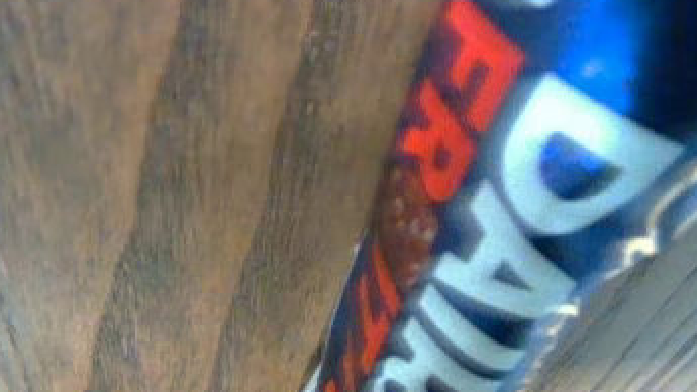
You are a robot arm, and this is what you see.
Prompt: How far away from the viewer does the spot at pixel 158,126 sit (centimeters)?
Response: 6.7

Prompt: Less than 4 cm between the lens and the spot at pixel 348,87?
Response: no

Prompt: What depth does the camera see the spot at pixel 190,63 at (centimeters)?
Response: 6.2

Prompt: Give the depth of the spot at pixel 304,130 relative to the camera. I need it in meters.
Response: 0.069

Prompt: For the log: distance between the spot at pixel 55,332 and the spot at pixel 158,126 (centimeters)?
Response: 4.0

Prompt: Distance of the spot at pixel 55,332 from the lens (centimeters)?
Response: 8.9

